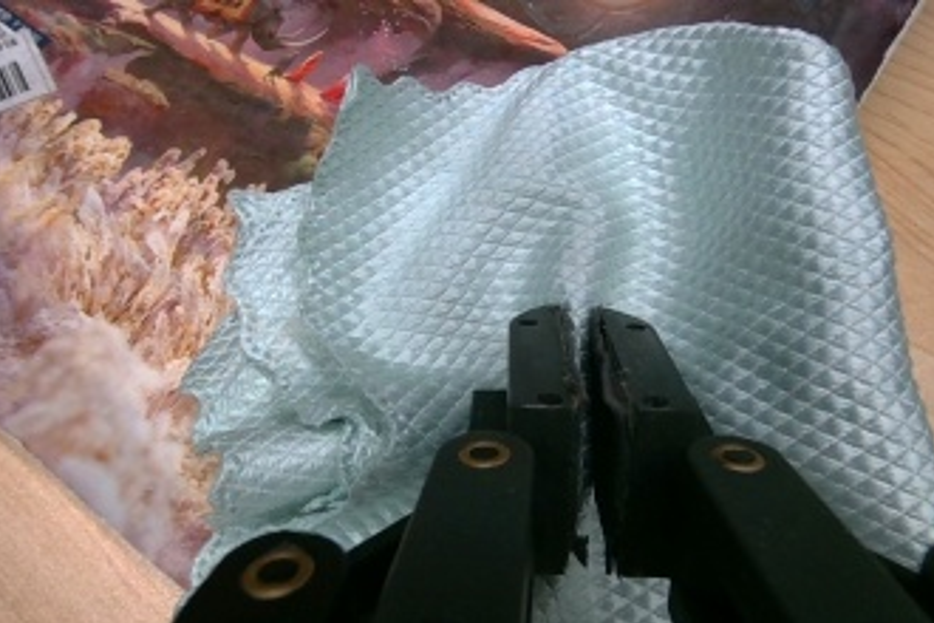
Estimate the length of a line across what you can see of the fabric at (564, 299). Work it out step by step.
Actual size ≈ 10.2 cm
Opposite edges: (240, 307), (893, 292)
Size in pixels = √((893 - 240)² + (307 - 292)²) = 653 px
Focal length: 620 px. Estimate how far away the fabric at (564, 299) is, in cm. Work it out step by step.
Distance from the camera = focal length · actual size / size in pixels = 620 · 10.2 / 653 = 9.7 cm
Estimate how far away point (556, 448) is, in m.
0.073
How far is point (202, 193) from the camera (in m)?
0.128
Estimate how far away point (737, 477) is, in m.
0.064
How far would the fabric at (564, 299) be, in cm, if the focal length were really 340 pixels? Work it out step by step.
Distance from the camera = focal length · actual size / size in pixels = 340 · 10.2 / 653 = 5.3 cm
